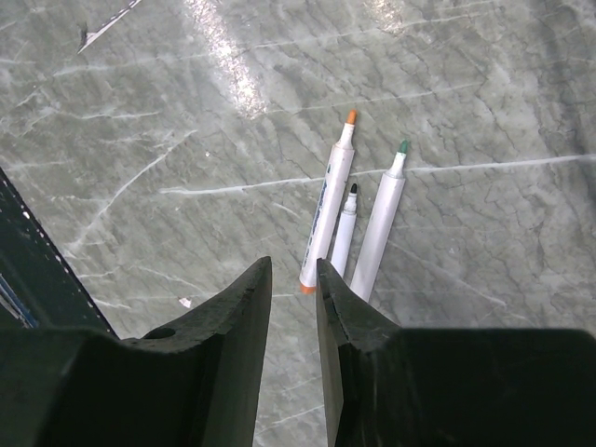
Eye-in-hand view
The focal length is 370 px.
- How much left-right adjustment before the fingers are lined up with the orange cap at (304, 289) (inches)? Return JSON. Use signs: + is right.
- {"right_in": 0.2}
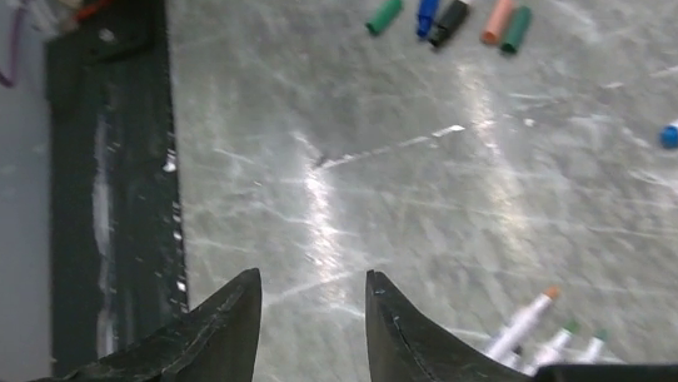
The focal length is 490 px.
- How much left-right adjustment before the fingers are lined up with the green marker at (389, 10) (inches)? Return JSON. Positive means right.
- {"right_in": 1.9}
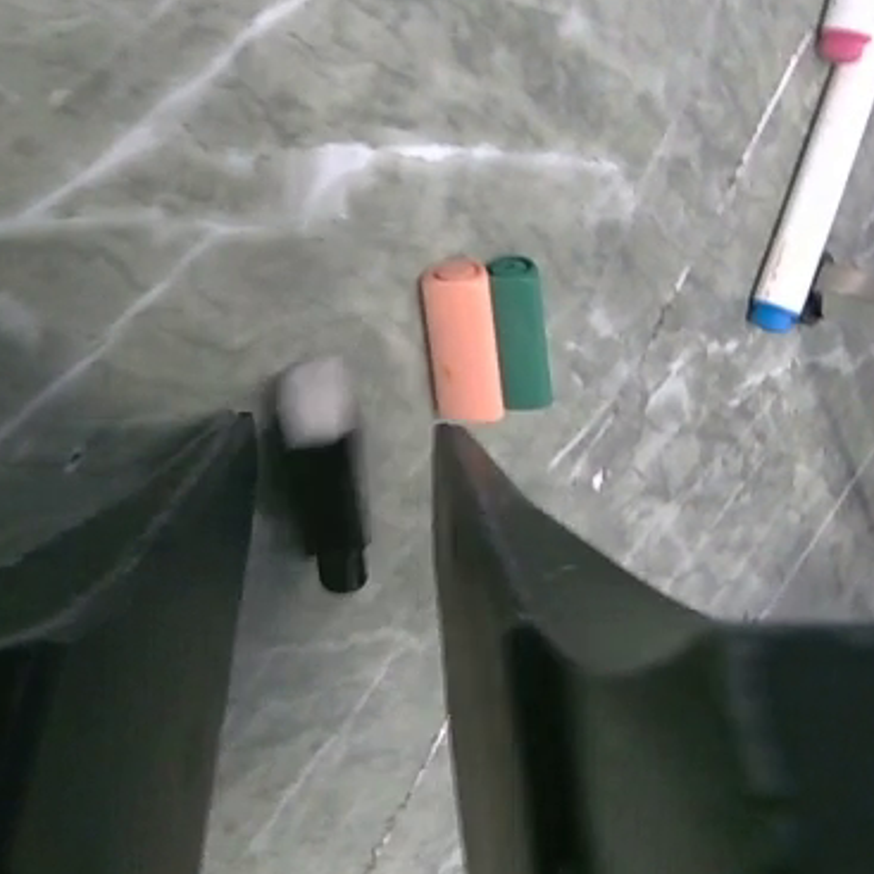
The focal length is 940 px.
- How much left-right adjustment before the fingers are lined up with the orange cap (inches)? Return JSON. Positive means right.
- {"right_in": 0.8}
